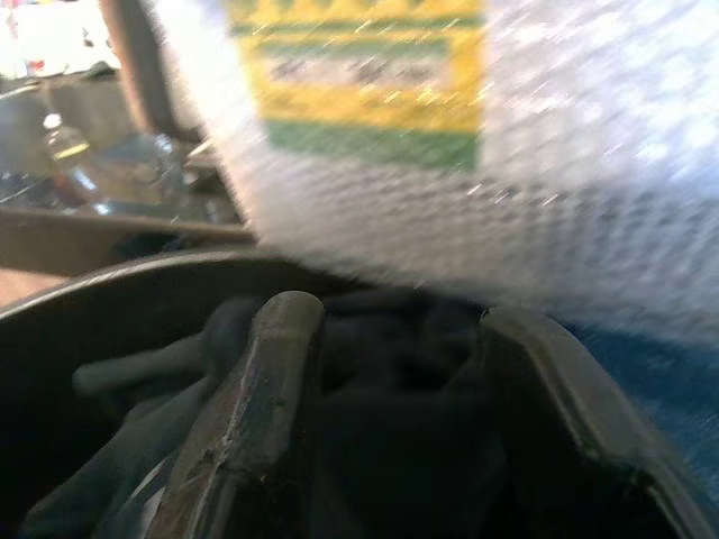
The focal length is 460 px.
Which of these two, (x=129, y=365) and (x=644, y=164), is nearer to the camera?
(x=644, y=164)

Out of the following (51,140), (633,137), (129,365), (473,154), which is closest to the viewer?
(633,137)

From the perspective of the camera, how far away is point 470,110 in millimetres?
136

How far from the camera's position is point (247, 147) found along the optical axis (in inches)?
7.52

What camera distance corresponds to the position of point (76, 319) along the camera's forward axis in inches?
8.98

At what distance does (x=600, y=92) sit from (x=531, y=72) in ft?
0.060

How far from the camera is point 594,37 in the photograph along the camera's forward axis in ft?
0.366

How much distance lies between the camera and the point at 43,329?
22.2cm

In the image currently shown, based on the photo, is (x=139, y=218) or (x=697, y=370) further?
(x=139, y=218)

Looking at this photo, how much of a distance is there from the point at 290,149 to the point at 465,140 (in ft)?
0.233

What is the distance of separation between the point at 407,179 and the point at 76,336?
0.613ft

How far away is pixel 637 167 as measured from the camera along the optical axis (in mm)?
128

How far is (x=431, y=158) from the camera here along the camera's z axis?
6.04 inches

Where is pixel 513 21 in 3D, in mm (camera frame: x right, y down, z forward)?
(38, -63, 116)

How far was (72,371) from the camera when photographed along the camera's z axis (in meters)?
0.239

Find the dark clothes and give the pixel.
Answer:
(382, 372)

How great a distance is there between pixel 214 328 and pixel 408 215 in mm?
84

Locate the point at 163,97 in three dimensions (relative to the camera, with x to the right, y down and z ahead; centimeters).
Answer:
(-13.7, -11.9, 31.4)
